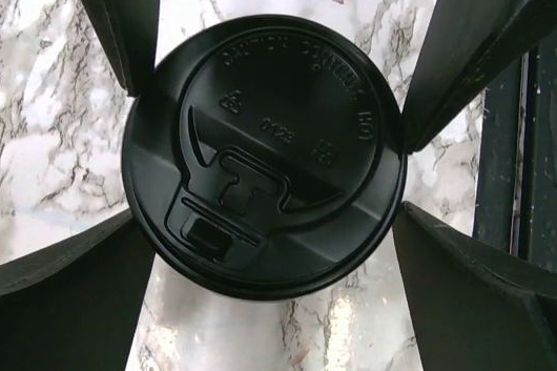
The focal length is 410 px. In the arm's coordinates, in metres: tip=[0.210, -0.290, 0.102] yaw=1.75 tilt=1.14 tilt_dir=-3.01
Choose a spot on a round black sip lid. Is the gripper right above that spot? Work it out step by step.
Round black sip lid: pixel (265, 163)
Going straight down, the gripper lands at: (275, 212)
Offset right in the image ≈ -0.005 m
Offset up in the image ≈ 0.007 m
Image right, in the arm's axes = (cos(yaw), sin(yaw)) = (cos(1.75), sin(1.75)) = (-0.178, 0.984)
Image up, in the arm's axes = (-sin(yaw), cos(yaw)) = (-0.984, -0.178)
Move = offset right × image right + offset up × image up = -0.005 × (-0.178, 0.984) + 0.007 × (-0.984, -0.178) = (-0.006, -0.006) m
Goal = tip + move = (0.210, -0.290) + (-0.006, -0.006) = (0.204, -0.296) m
Distance to move = √((-0.006)² + (-0.006)²) = 0.008 m
Lined up (within 0.02 m)? 0.008 < 0.02, so yes
